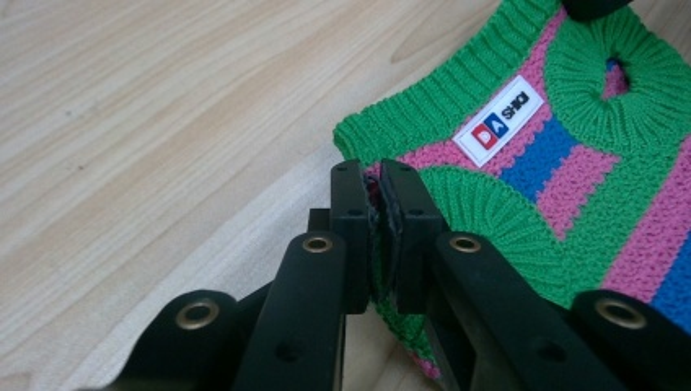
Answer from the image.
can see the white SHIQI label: True.
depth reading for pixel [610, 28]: 15 centimeters.
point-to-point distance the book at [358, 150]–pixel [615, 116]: Not in this picture.
